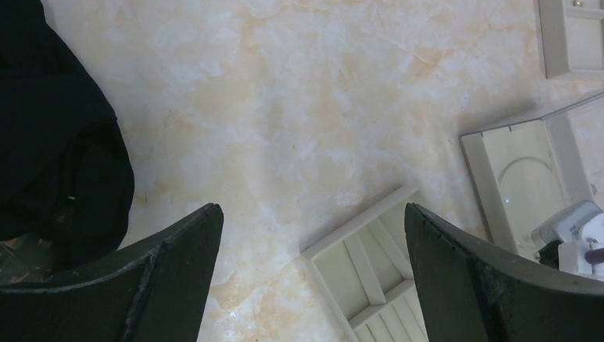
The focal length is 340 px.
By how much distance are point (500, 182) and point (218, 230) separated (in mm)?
363

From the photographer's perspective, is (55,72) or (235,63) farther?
(235,63)

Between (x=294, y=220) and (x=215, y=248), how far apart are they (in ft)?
0.61

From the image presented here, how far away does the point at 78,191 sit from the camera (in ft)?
0.81

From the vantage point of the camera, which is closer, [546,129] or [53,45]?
[53,45]

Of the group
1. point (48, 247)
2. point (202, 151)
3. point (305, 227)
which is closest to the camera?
point (48, 247)

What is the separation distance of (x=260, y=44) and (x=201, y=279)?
0.843 feet

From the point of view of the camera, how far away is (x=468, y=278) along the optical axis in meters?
0.09

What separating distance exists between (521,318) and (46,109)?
0.890 ft

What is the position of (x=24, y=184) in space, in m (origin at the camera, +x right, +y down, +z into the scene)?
(-0.177, 0.008, 0.221)

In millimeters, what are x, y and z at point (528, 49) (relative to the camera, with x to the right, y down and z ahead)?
(285, -153, 415)

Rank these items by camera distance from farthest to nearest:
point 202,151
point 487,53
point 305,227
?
point 487,53, point 305,227, point 202,151

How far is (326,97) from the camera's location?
0.34 metres

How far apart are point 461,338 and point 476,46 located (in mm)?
394

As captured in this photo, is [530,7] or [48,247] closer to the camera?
[48,247]

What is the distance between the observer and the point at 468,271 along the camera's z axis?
87 millimetres

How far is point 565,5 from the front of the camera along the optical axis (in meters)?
0.40

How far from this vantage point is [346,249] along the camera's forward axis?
0.33m

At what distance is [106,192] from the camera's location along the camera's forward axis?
0.25 metres

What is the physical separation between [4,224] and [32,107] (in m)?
0.08

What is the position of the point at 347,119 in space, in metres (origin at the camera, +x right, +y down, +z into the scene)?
(0.047, -0.052, 0.344)

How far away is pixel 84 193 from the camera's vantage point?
0.808ft

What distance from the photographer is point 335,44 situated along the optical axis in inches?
13.58
